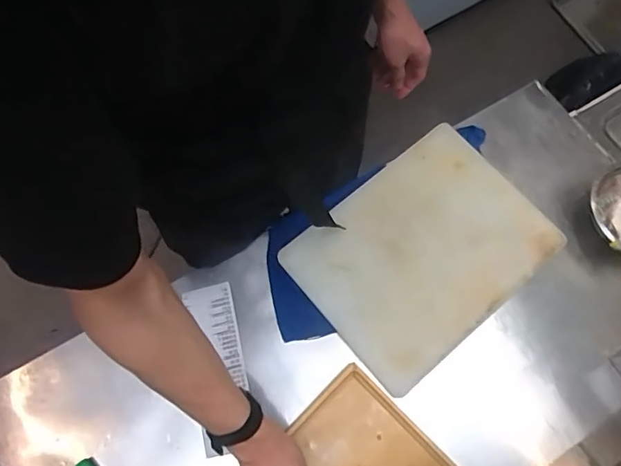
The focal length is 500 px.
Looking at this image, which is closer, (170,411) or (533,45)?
(170,411)

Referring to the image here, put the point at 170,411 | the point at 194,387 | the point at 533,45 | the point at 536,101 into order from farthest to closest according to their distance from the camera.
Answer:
the point at 533,45, the point at 536,101, the point at 170,411, the point at 194,387

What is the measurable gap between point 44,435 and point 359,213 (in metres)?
0.575

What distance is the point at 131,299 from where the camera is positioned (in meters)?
0.452

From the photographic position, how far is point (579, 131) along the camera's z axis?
92.0cm

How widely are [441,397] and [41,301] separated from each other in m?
1.241

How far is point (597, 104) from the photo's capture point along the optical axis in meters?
0.969

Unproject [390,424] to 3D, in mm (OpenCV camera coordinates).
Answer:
(116, 278, 728)

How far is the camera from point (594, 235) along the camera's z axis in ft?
2.770

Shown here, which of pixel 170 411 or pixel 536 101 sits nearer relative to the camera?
pixel 170 411

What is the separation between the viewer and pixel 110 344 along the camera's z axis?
448 millimetres

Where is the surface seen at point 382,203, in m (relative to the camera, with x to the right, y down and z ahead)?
(0.122, -0.050, 0.846)

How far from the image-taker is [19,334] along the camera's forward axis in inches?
57.70

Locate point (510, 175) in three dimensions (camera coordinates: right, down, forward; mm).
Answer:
(349, -99, 872)

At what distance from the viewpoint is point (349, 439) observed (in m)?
0.727

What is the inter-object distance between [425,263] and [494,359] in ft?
0.633

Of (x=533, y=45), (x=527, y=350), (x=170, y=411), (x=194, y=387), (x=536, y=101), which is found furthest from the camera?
(x=533, y=45)

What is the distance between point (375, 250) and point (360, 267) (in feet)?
0.131

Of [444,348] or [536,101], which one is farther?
[536,101]

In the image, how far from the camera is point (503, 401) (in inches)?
31.50

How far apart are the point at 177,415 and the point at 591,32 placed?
6.391 ft

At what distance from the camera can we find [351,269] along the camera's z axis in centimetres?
80.3

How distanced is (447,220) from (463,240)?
4.3 cm
